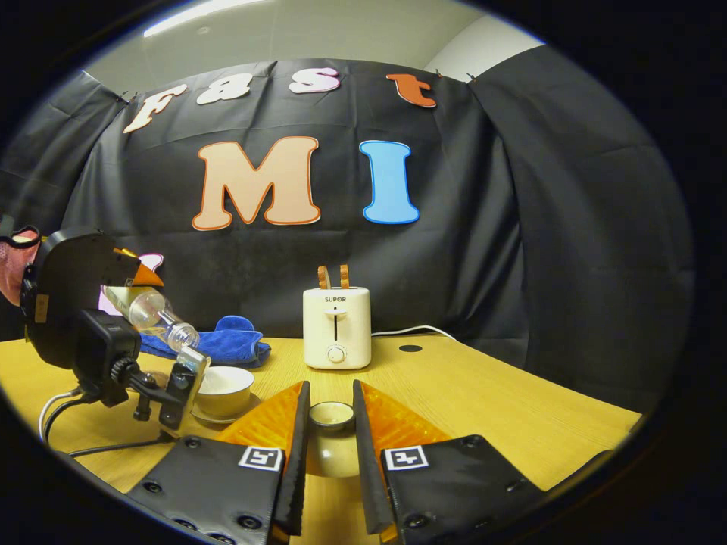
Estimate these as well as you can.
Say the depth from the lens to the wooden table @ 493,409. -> 234 millimetres
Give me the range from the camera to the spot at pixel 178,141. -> 542 millimetres
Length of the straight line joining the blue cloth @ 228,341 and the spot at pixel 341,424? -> 421 millimetres
